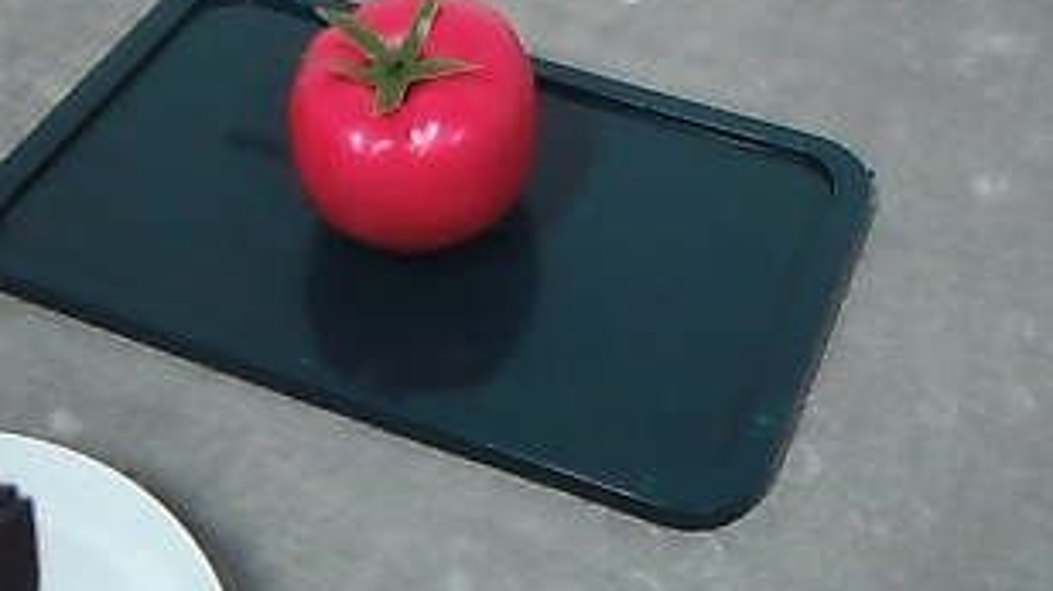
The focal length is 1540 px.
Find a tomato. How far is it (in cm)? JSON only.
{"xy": [411, 117], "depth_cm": 45.5}
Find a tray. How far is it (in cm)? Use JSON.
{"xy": [644, 322], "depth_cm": 47.8}
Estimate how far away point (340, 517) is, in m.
0.428
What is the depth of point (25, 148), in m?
0.516
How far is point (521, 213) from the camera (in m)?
0.510
